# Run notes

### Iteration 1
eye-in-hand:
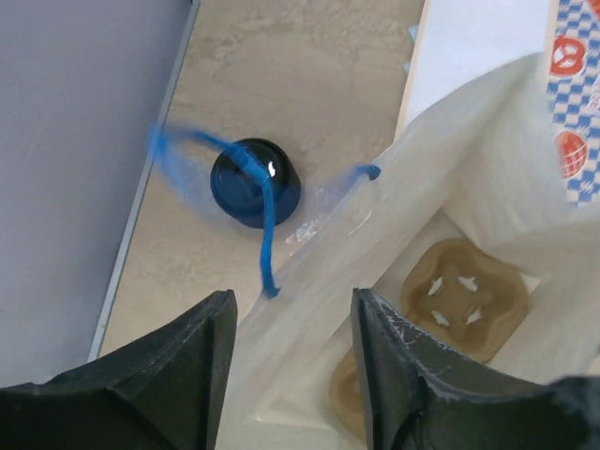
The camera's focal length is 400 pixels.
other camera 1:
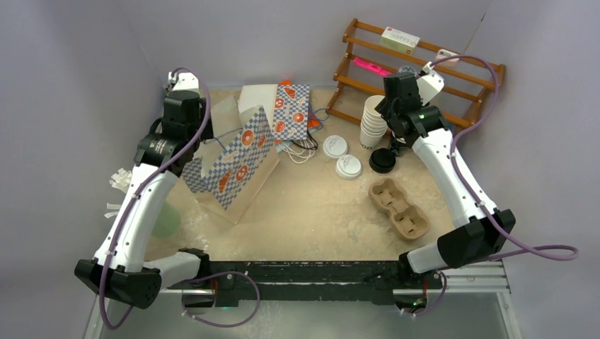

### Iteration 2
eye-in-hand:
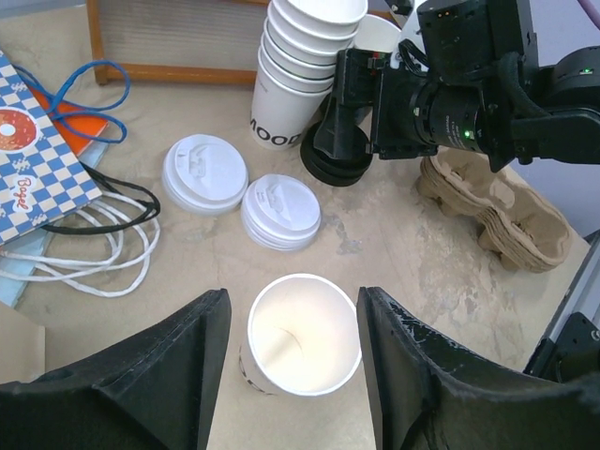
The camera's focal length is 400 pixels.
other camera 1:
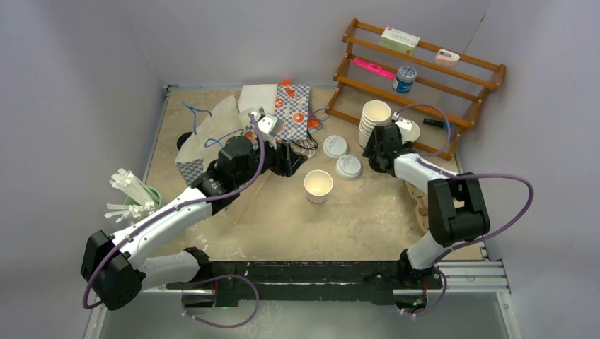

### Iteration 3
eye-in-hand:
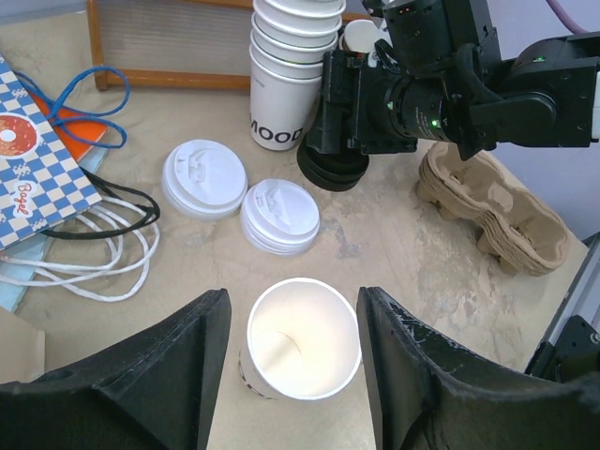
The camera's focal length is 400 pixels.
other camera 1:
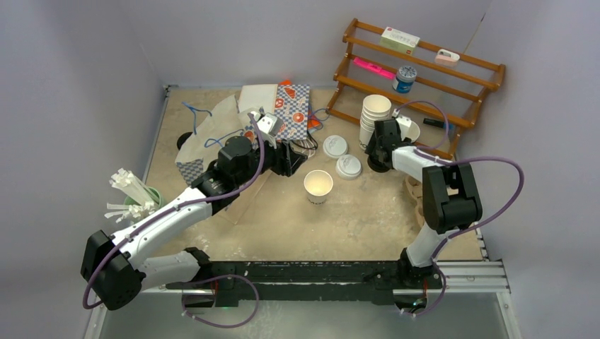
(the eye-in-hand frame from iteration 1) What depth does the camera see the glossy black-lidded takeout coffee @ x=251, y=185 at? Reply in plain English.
41.3 centimeters or so.
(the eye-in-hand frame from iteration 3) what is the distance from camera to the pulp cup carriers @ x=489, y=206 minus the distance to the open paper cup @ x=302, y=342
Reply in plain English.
Close to 10.0 centimeters.
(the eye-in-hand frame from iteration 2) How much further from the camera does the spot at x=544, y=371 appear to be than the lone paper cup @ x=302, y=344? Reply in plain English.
Something like 7.3 centimeters.
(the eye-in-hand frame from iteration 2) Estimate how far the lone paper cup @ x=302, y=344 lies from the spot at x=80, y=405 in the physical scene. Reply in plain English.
They're about 34.5 centimeters apart.
